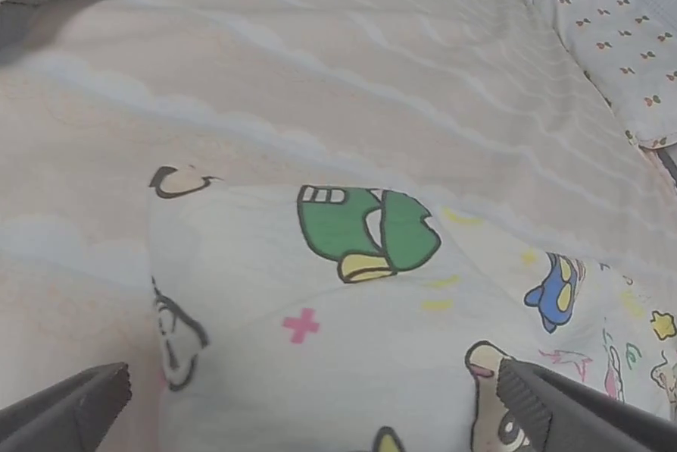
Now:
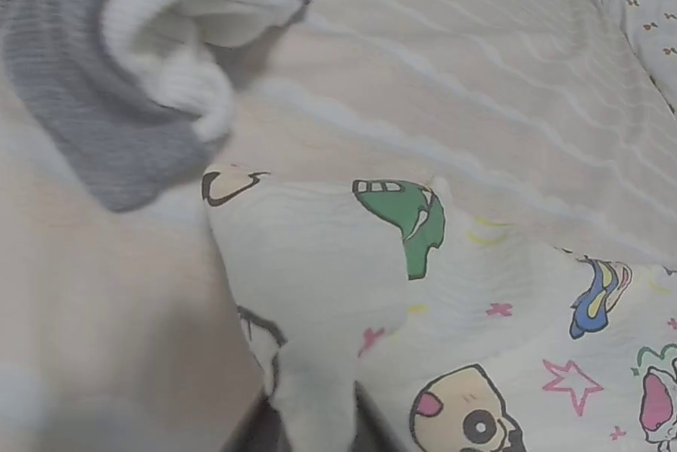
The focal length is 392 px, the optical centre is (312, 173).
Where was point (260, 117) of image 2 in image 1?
[12, 92]
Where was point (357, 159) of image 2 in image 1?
[131, 139]
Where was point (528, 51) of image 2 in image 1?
[427, 35]
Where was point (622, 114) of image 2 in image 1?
[545, 102]
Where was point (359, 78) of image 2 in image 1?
[167, 51]
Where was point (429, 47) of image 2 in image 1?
[284, 22]
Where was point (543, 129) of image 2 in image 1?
[431, 111]
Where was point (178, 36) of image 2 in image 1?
out of view
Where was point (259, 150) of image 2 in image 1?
[0, 129]
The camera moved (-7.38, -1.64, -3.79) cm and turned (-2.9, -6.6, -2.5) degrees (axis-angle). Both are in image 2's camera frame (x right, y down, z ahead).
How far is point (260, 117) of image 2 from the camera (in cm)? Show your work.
Match in image 1: (12, 92)
Lens distortion: too large to triangulate
Depth ~ 17.6 cm
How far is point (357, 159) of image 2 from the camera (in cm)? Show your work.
Match in image 1: (131, 139)
Lens distortion: too large to triangulate
Depth ~ 18.7 cm
